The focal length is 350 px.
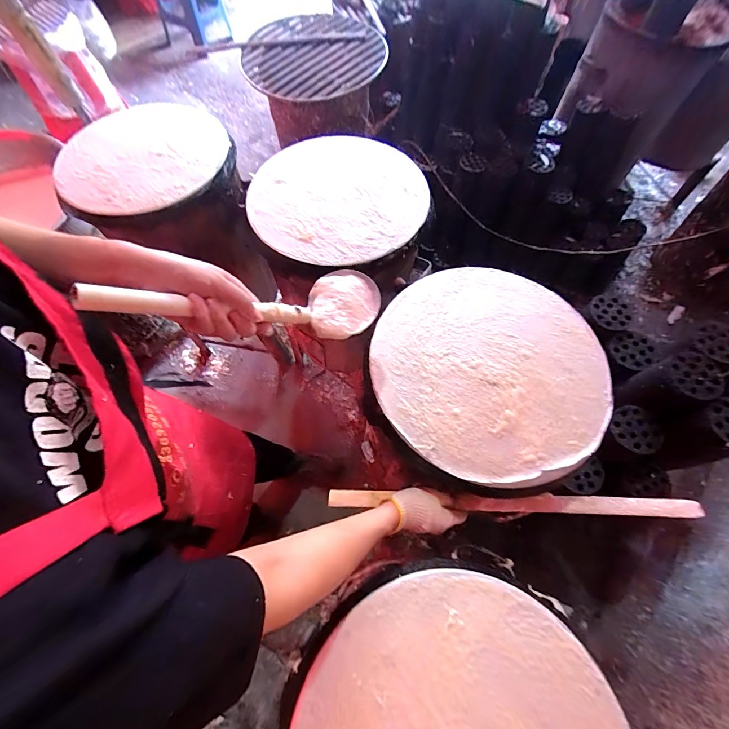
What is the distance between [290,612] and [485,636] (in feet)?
0.82

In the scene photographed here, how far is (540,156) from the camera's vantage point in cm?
125.7

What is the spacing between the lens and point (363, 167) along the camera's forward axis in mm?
777

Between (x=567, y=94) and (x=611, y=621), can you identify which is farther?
(x=567, y=94)

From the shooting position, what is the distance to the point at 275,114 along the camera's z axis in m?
0.96

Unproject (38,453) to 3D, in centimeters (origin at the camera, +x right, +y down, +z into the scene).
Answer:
(-20.5, 5.6, 21.7)

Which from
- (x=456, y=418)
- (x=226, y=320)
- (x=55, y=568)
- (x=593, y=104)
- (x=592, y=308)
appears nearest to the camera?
(x=55, y=568)

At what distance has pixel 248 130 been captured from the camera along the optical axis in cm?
226.2

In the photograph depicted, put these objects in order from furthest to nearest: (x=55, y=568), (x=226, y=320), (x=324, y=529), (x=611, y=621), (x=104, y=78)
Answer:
(x=104, y=78), (x=611, y=621), (x=324, y=529), (x=226, y=320), (x=55, y=568)

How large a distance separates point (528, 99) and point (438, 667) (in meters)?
1.69

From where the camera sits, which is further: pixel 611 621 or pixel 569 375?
pixel 611 621

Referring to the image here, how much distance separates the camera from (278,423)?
1440 millimetres

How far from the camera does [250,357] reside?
1512mm

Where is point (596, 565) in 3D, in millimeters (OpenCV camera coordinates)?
(781, 676, 1156)

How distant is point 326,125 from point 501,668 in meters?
1.16

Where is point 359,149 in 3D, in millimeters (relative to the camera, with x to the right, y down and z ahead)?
(-11, -503, 813)

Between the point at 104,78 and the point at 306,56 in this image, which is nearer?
the point at 306,56

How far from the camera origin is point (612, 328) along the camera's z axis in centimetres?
84.1

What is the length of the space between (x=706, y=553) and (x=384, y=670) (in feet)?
3.76

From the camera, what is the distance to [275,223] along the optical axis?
69.7cm

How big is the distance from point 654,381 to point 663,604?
0.77m

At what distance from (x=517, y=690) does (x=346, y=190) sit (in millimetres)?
833

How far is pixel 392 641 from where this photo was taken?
40.8cm
